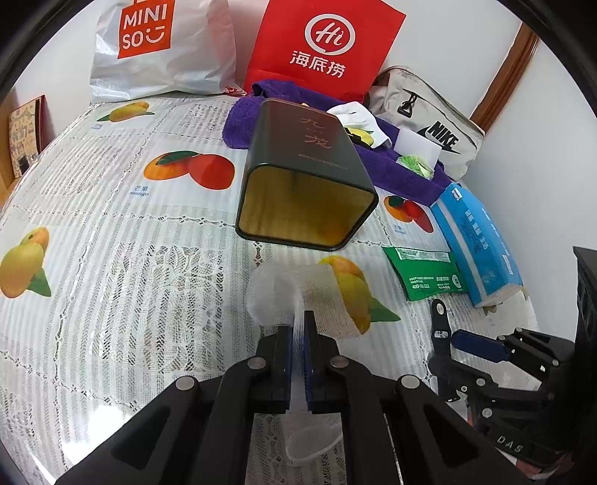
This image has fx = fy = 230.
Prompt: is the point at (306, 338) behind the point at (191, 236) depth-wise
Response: no

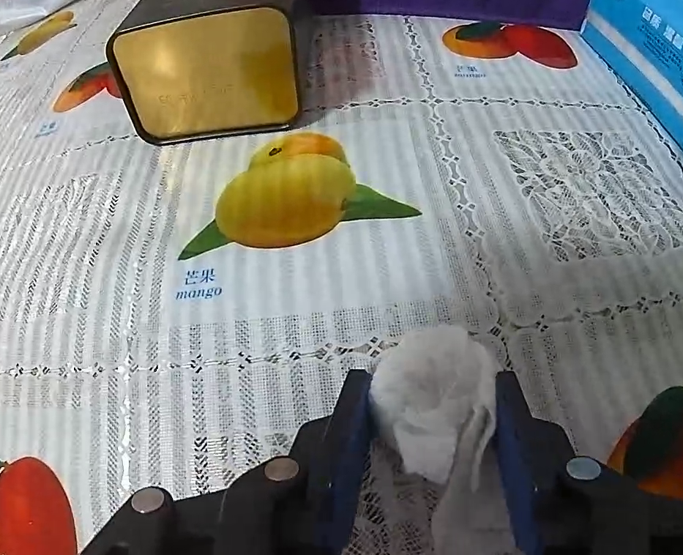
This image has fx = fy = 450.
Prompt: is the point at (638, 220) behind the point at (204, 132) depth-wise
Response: no

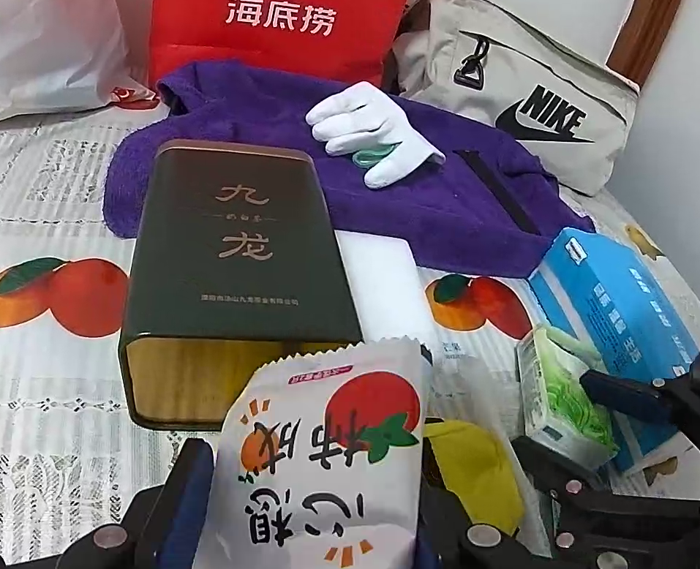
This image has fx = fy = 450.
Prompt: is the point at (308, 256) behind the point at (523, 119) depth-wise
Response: no

